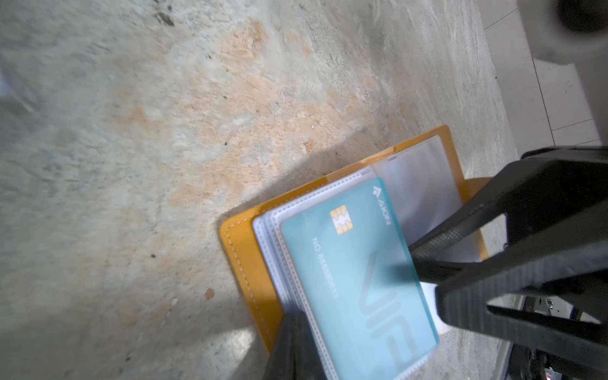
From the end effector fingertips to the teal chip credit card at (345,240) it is 4 cm.
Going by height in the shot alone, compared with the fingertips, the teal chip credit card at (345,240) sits higher.
